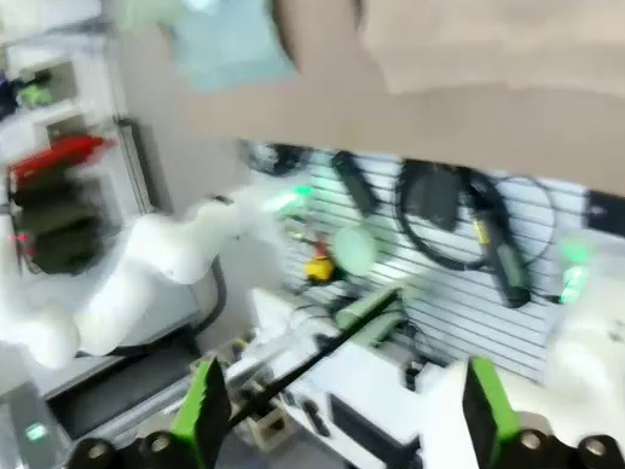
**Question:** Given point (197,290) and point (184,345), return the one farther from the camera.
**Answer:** point (184,345)

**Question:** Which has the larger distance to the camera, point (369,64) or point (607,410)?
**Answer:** point (369,64)

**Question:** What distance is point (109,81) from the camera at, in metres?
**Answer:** 3.86

